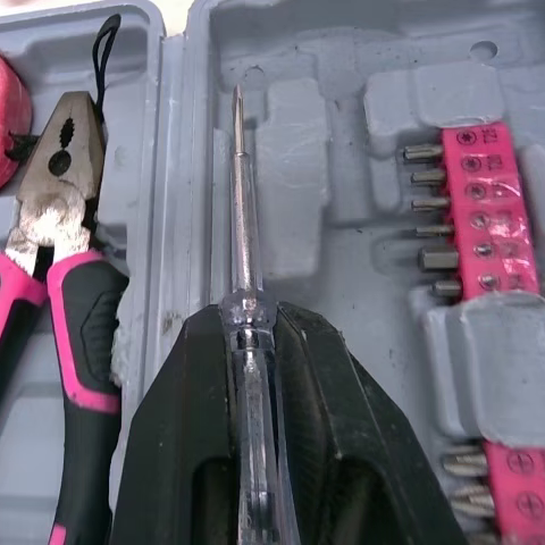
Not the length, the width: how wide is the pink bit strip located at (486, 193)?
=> About 1.7 cm.
